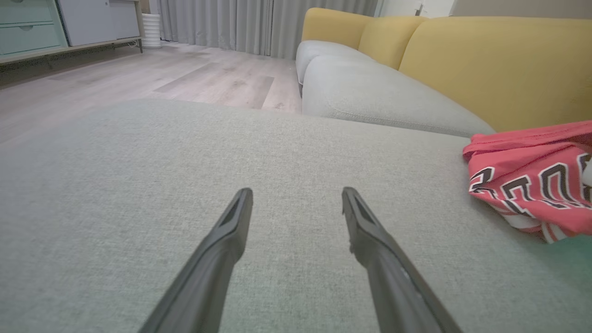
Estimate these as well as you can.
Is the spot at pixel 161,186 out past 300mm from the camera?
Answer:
no
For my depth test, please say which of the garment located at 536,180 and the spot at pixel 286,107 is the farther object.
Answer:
the spot at pixel 286,107
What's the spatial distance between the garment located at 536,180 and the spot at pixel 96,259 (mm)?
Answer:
376mm
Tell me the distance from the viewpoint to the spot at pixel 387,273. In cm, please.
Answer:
6.6cm
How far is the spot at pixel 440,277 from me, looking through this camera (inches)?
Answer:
6.6in
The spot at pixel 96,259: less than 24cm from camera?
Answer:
yes
